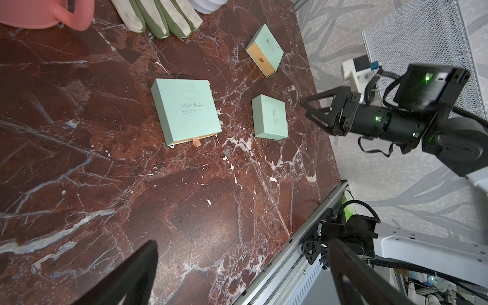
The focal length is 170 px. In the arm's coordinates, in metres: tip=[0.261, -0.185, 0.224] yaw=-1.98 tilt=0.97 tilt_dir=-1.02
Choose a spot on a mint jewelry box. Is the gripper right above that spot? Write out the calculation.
Mint jewelry box: pixel (268, 108)
Going straight down, the gripper lands at: (150, 220)
Gap right in the picture ≈ 0.223 m
Gap up in the picture ≈ 0.232 m
Picture right, in the arm's axes = (cos(yaw), sin(yaw)) = (cos(-1.98), sin(-1.98)) = (-0.398, -0.917)
Picture up, in the arm's axes = (-sin(yaw), cos(yaw)) = (0.917, -0.398)
Move = gap right × picture right + gap up × picture up = 0.223 × (-0.398, -0.917) + 0.232 × (0.917, -0.398) = (0.124, -0.297) m
Goal = tip + move = (0.261, -0.185) + (0.124, -0.297) = (0.385, -0.482) m
Length of the move = √(0.124² + (-0.297)²) = 0.322 m
Lined up (within 0.02 m)? 0.322 ≥ 0.02, so no
